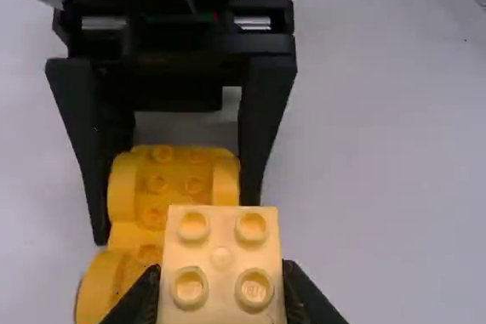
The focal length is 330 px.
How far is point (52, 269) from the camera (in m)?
0.151
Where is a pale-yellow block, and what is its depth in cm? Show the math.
Position in the image: (222, 321)
Endpoints: (160, 282), (283, 282)
Size in pixels = 283 - 160 = 123 px
Actual size ~ 3.1 cm
Depth = focal length * actual size / size in pixels = 330 * 3.1 / 123 = 8.3 cm
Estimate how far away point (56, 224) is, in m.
0.163
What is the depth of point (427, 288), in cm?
15.0
